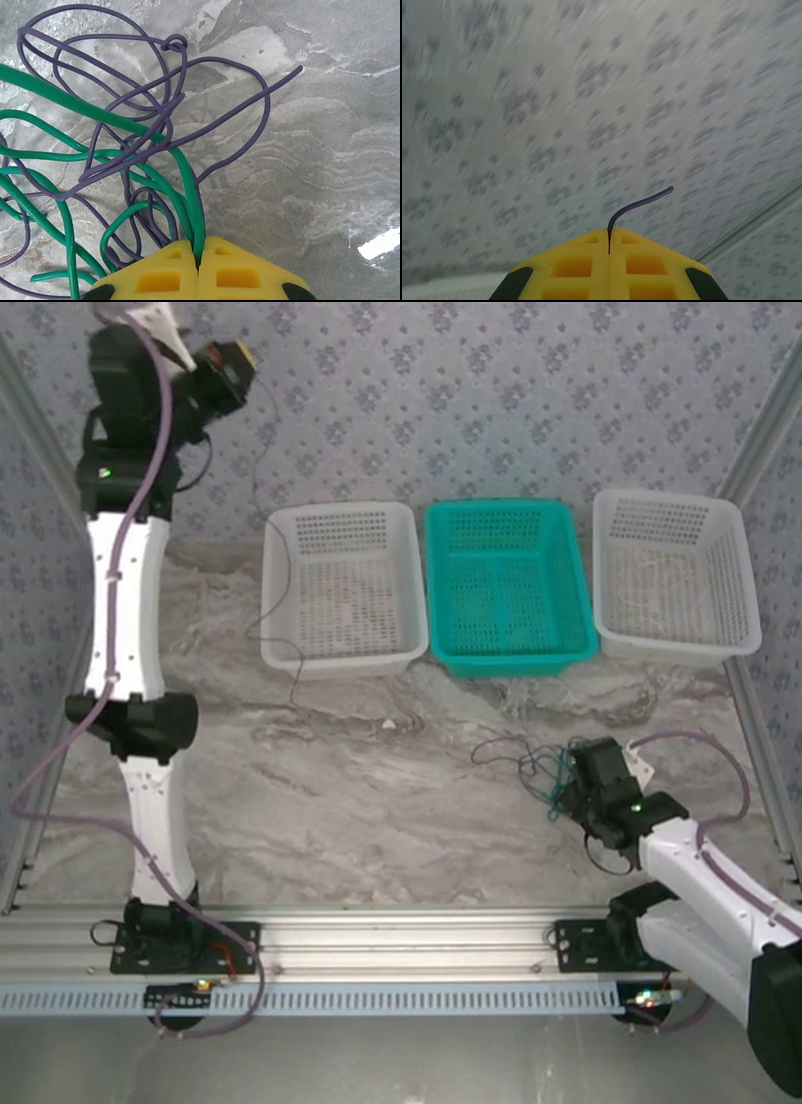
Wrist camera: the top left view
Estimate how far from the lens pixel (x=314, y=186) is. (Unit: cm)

9.7cm.

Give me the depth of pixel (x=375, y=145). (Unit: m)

0.092m.

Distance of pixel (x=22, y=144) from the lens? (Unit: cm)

13.2cm.

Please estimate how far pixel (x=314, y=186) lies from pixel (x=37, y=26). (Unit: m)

0.145m.

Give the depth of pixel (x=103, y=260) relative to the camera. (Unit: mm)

118mm.

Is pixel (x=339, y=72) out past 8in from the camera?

No.

